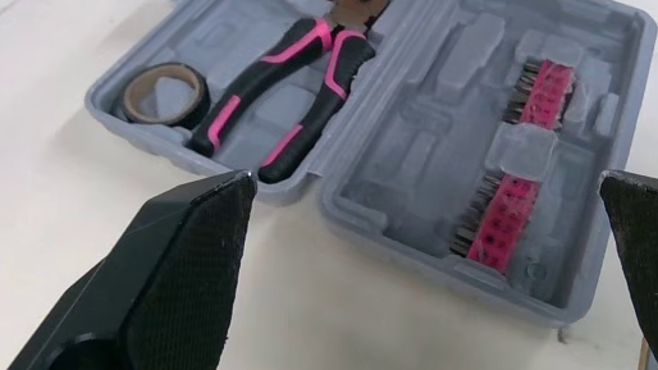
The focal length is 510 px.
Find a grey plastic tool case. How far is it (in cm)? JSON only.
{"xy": [410, 149], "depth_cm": 24.3}
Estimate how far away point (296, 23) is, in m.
0.28
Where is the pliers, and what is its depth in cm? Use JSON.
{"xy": [338, 33], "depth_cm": 27.3}
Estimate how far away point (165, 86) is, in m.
0.26
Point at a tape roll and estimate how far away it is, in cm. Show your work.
Pixel: (140, 88)
Endpoints: (124, 89), (208, 98)
Span in pixels = √((208 - 124)² + (98 - 89)²) = 84 px
Real span ≈ 4.2 cm
Distance = focal length · real span / span in pixels = 510 · 4.2 / 84 = 25.5 cm
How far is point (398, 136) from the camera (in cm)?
24.5
